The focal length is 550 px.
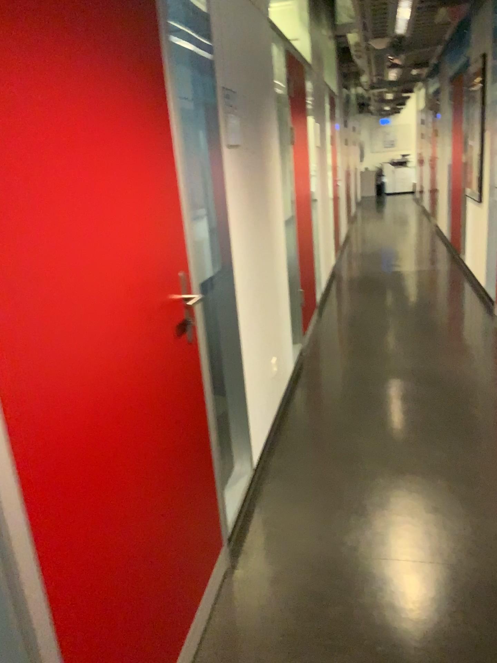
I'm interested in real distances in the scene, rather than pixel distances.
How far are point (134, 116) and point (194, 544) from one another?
123 cm

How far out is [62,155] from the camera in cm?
104

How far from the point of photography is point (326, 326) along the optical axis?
481cm

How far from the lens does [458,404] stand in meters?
3.21

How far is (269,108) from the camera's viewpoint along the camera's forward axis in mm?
2955

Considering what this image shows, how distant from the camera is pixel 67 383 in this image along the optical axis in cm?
105

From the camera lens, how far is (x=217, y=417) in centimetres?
199

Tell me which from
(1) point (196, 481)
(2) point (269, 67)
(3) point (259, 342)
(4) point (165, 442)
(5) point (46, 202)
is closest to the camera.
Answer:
(5) point (46, 202)

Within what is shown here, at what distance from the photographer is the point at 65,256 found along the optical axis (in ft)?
3.41

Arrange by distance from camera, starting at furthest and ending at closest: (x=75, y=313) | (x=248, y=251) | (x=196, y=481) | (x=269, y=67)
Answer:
(x=269, y=67)
(x=248, y=251)
(x=196, y=481)
(x=75, y=313)

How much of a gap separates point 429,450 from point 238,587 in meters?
1.26

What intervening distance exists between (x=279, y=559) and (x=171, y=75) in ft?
5.63

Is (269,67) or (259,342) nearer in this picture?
(259,342)

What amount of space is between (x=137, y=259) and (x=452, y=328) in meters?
3.63

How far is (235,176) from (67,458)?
1.56m

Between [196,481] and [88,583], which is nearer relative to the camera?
[88,583]

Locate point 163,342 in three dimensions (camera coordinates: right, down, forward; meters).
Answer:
(-0.23, 0.05, 1.49)

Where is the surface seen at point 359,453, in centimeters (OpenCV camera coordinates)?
(56, 64, 276)

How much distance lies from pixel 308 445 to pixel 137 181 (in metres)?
1.90

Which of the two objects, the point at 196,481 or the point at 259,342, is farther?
the point at 259,342

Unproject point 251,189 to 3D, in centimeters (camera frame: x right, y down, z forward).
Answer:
(2, -62, 255)

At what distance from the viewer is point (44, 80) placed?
3.27 feet

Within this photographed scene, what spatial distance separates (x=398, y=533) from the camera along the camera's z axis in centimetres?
215
